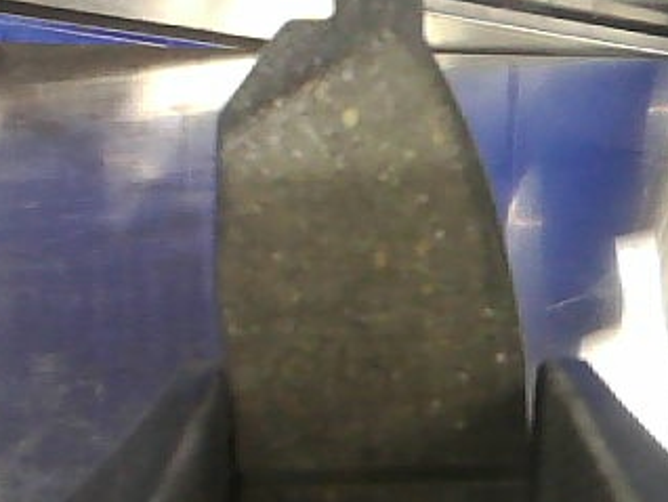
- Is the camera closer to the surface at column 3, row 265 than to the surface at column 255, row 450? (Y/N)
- N
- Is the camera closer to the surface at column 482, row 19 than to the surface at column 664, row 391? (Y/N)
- N
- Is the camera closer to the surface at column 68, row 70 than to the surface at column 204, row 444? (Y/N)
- N
